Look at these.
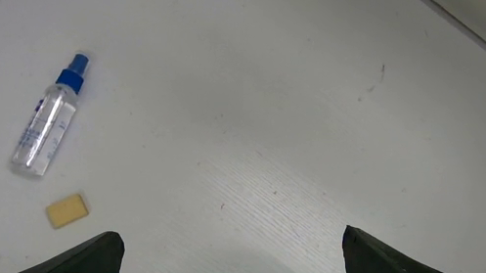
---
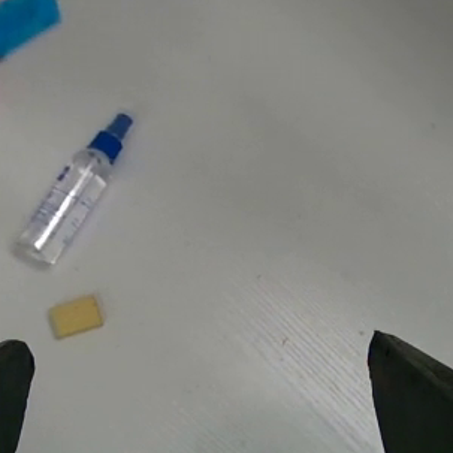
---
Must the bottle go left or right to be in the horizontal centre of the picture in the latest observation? right
